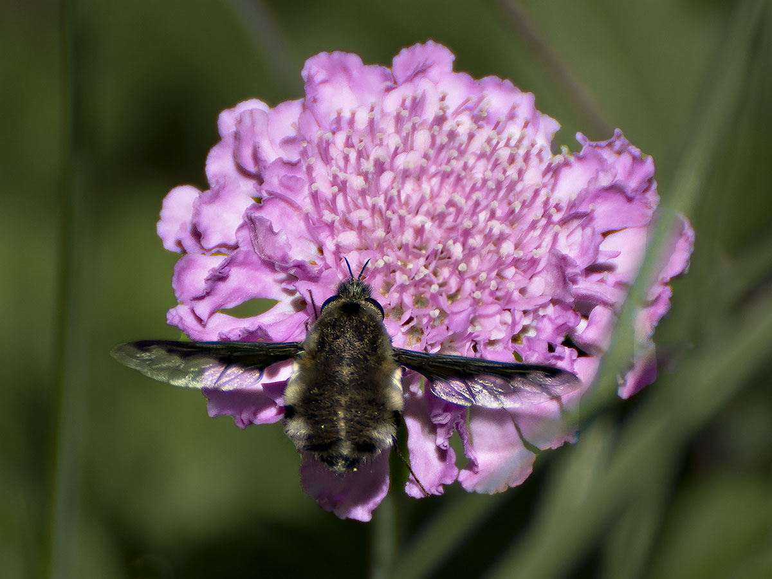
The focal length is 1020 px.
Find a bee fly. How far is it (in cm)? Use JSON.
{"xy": [343, 377], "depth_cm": 6.7}
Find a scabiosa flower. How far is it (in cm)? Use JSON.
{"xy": [424, 250], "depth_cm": 7.7}
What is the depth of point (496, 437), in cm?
7.4
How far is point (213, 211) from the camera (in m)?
0.076
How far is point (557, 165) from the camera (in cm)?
7.9
